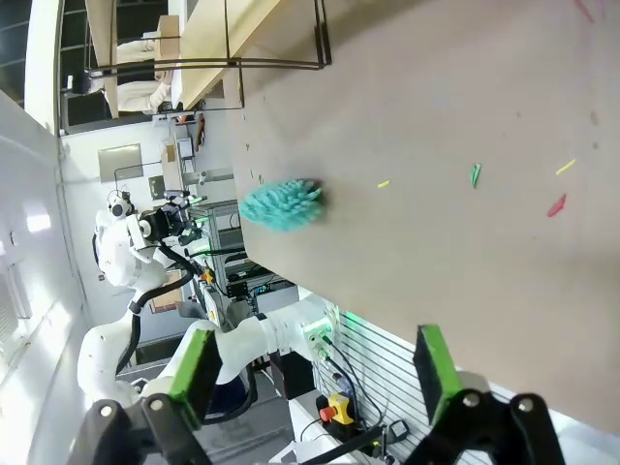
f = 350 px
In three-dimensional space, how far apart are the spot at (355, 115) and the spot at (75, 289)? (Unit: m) 5.55
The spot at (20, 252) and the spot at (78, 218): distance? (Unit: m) 2.48
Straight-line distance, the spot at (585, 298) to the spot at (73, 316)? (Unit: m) 5.40
